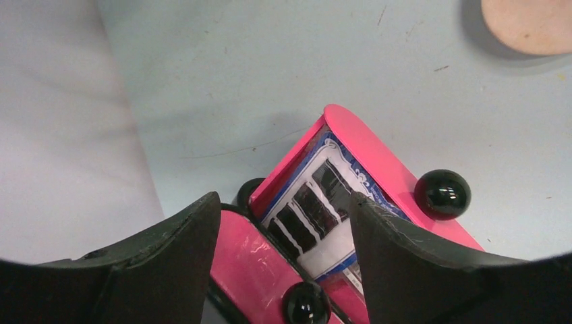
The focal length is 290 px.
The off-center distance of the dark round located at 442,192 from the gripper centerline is 9.0cm to the right.
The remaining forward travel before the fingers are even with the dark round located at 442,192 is 1.0cm.
